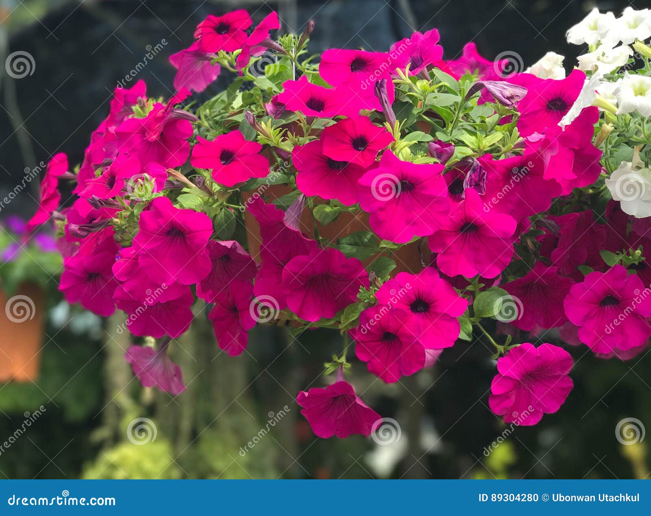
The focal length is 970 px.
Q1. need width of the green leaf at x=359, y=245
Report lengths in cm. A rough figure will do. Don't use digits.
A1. two centimetres

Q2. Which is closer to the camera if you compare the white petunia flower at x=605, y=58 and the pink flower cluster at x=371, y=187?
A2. the pink flower cluster

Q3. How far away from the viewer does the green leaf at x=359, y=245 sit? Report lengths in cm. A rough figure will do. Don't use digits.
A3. seventy-seven centimetres

